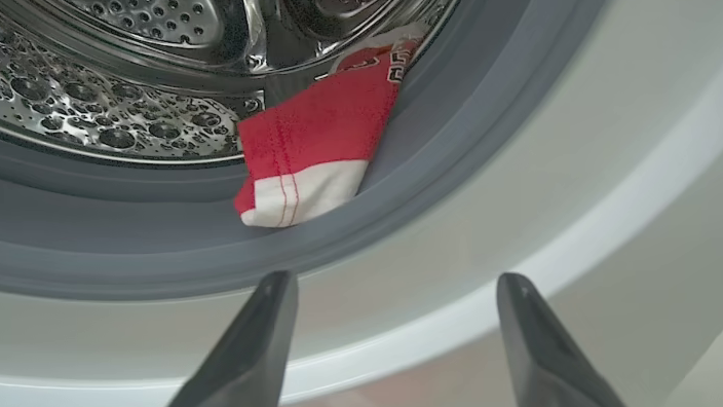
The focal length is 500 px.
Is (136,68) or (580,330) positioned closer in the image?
(580,330)

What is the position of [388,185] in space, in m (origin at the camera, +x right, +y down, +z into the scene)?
(0.011, -0.006, 0.198)

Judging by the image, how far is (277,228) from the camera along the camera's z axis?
0.209 meters

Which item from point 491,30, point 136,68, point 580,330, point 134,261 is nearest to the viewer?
point 491,30

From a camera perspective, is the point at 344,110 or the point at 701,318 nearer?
the point at 344,110

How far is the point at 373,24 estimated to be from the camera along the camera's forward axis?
1.659ft

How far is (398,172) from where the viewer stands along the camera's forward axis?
0.641 feet

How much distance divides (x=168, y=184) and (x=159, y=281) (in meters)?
0.052

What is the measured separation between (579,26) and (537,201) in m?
0.079

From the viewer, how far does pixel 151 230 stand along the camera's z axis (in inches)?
8.59

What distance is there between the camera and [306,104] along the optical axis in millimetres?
220

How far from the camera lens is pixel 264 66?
1.713ft

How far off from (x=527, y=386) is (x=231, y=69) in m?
0.499

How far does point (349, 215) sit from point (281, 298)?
0.365ft

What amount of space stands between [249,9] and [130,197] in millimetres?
310

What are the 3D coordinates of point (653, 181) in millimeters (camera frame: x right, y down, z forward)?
(123, -9, 202)

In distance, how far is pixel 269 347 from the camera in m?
0.084

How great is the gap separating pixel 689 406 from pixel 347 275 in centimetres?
43.0

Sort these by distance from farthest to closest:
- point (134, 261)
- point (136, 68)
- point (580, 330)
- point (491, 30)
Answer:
point (136, 68), point (580, 330), point (134, 261), point (491, 30)

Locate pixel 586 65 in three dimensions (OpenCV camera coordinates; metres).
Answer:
(0.081, -0.049, 0.176)

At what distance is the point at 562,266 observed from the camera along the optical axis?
8.94 inches

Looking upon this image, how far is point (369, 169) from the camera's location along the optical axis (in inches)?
8.13

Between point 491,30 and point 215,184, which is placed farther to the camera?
point 215,184
